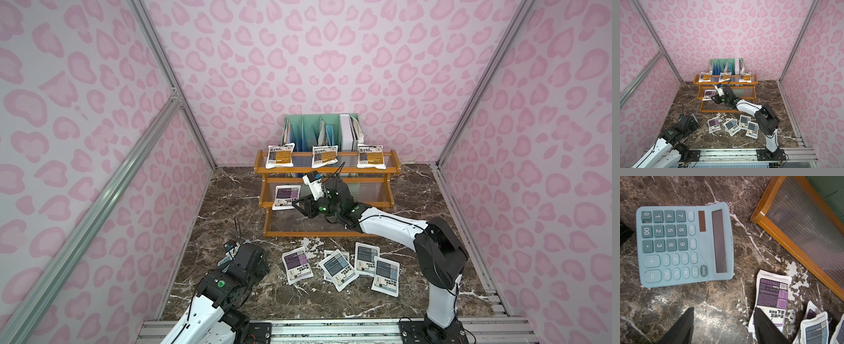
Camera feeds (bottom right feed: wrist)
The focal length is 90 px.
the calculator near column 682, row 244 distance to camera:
14.8 centimeters.
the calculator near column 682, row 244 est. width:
14.3 centimeters.
